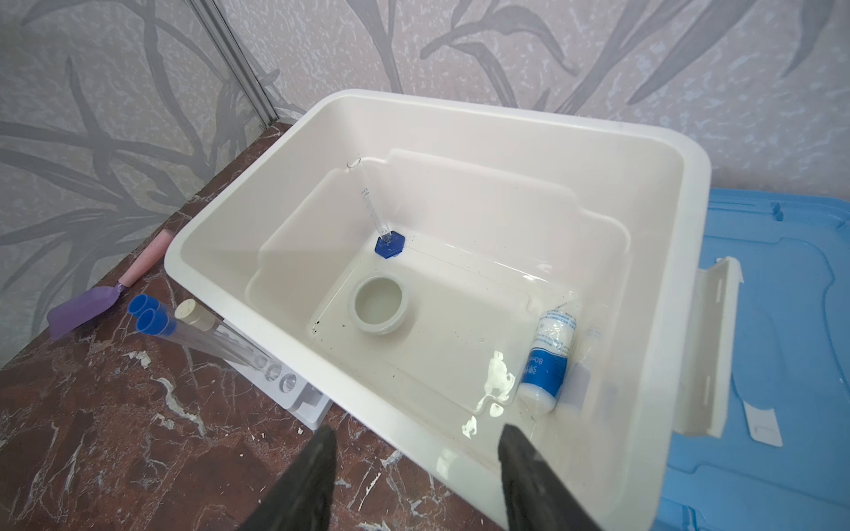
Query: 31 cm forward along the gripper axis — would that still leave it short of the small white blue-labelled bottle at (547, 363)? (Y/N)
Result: N
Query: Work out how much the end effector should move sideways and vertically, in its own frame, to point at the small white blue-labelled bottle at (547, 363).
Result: Right by 0.122 m, down by 0.105 m
